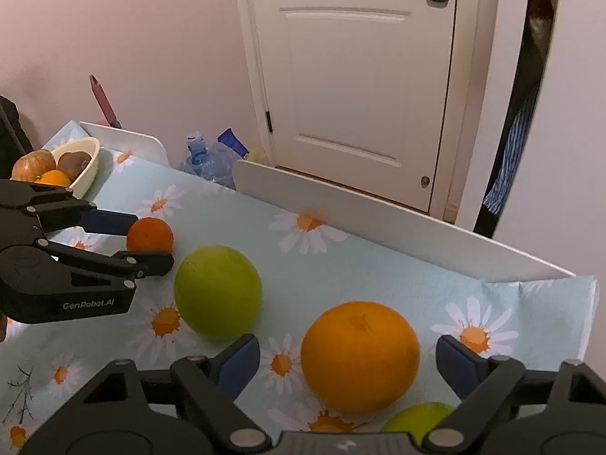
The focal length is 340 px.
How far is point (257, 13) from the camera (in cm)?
101.7
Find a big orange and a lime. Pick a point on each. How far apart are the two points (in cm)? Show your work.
Big orange: at (360, 356), depth ≈ 14.5 cm
Lime: at (417, 418), depth ≈ 12.7 cm
Offset across the image ≈ 3.2 cm
Depth offset = 14.5 - 12.7 = 1.8 cm
Total distance = sqrt(offset across the image^2 + depth offset^2) = sqrt(3.2^2 + 1.8^2) = 3.7 cm
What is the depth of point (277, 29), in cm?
104.2
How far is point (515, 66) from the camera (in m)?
0.171
